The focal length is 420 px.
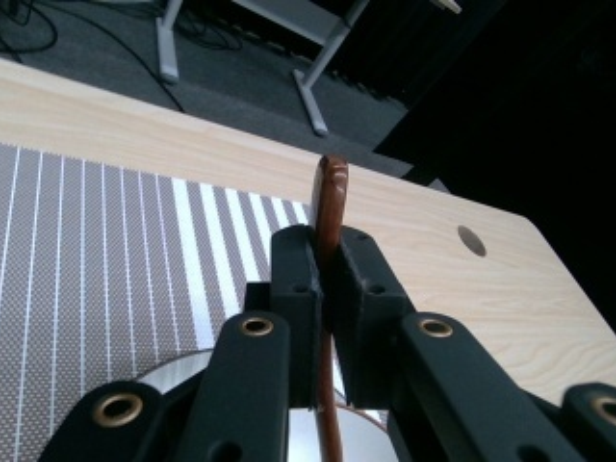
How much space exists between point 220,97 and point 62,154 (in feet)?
5.14

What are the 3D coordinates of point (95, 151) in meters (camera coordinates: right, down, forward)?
(-0.153, -0.058, 0.291)

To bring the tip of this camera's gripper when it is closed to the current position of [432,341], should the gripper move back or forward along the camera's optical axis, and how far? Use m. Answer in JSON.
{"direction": "back", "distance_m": 0.046}

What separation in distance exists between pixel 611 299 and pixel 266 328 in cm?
140.0

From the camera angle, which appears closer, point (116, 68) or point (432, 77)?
point (116, 68)

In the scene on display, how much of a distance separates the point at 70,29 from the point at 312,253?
178.2 cm

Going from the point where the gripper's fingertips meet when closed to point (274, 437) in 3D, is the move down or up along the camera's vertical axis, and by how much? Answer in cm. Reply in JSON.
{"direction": "down", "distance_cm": 1.7}

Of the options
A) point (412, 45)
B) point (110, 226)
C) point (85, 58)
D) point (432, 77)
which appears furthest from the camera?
point (432, 77)

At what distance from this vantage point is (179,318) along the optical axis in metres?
0.25

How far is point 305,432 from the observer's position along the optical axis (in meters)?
0.20

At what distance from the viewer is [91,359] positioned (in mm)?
207

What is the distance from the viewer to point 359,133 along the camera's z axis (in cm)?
227.8

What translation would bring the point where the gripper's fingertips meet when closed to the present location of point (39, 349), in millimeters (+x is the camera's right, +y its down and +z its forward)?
(-134, 51, 82)

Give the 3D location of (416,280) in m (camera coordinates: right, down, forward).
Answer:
(0.107, 0.049, 0.424)

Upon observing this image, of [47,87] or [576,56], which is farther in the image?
[576,56]

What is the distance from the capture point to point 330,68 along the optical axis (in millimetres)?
2548

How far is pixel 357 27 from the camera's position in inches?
93.16

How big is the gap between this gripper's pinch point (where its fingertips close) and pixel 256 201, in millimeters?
251

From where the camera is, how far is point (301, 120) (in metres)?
2.00

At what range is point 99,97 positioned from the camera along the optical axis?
32.8cm

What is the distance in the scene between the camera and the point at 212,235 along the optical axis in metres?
0.31

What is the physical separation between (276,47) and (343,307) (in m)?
2.55

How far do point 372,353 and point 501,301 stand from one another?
0.47 m

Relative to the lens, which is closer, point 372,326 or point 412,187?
point 372,326

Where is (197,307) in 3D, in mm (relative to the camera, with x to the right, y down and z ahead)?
(-70, 48, 261)

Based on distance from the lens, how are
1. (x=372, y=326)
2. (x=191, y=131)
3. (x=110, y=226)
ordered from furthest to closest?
(x=191, y=131) > (x=110, y=226) > (x=372, y=326)

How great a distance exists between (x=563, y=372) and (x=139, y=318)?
1.512 ft
